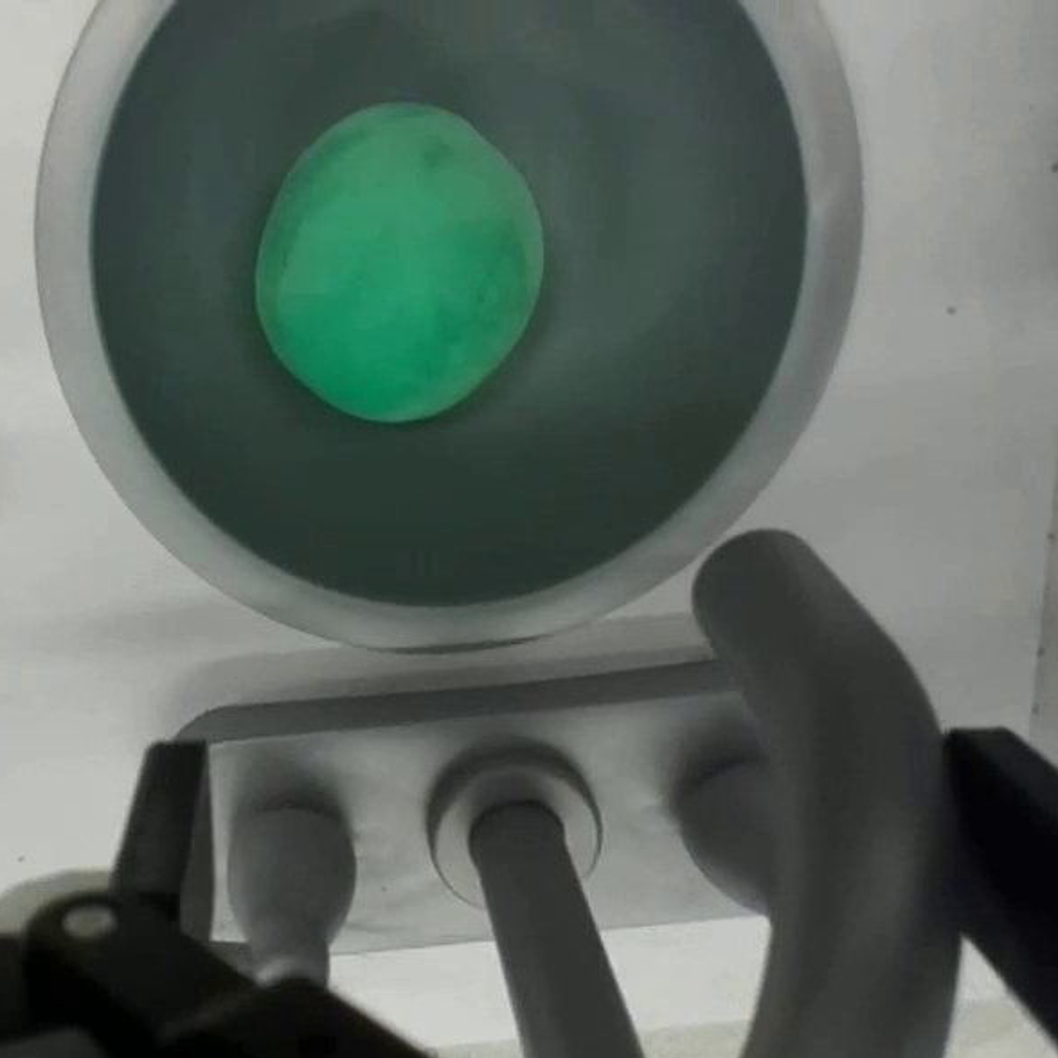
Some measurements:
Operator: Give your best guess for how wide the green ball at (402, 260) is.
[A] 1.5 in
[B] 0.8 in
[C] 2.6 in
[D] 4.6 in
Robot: [C]
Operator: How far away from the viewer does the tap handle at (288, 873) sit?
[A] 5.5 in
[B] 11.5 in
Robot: [B]
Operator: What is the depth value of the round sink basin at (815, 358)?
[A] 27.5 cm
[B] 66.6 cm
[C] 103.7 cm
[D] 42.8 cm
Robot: [A]
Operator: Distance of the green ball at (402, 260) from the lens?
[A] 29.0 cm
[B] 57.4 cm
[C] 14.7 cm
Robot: [A]
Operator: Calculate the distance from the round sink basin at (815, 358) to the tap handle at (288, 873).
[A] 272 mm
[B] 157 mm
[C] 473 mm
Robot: [B]
